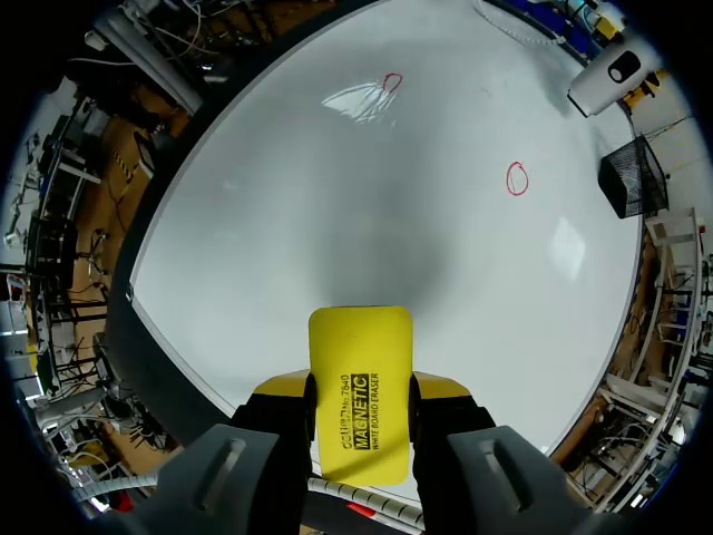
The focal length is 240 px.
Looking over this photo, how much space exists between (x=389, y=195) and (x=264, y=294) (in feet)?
0.430

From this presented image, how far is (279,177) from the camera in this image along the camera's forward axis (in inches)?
7.35

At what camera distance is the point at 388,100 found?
0.184 m

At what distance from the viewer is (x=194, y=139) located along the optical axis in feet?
0.640

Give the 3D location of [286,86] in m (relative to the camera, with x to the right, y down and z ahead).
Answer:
(-0.084, -0.207, 0.190)

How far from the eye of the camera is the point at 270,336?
7.19 inches

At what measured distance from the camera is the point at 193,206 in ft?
0.627

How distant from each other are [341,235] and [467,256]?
0.103m

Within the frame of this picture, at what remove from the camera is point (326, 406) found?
9.0 cm

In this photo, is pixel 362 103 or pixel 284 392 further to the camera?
pixel 362 103

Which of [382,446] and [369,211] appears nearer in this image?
[382,446]

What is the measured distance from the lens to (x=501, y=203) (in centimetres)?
17.7

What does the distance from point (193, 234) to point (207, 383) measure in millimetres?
154

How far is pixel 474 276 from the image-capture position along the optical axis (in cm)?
17.6

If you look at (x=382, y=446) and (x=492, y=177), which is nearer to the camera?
(x=382, y=446)

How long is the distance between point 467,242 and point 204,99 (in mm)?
368

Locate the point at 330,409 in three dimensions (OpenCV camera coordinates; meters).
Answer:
(-0.014, 0.060, 0.089)

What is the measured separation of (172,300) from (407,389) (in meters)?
0.244

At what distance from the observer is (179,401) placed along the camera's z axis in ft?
0.610

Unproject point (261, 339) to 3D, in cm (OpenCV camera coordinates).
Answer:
(-8.7, 5.7, 18.3)
